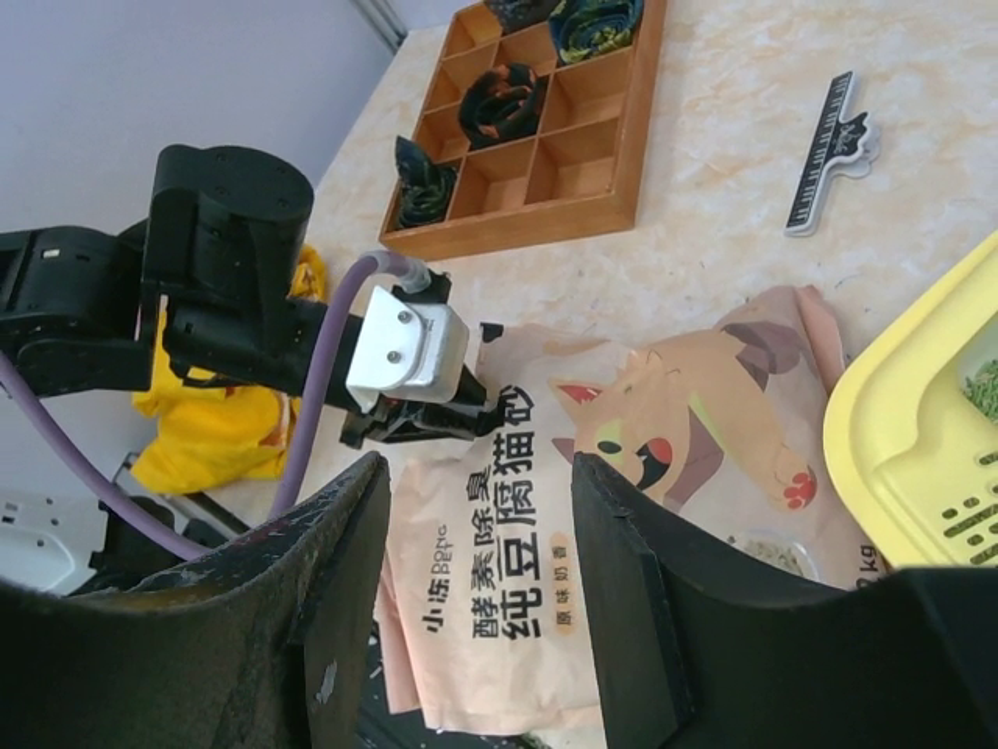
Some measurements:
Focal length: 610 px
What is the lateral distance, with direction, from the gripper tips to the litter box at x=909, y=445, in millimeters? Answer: Should be 184 mm right.
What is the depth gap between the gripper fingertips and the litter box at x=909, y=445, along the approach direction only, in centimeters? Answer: 7 cm ahead.
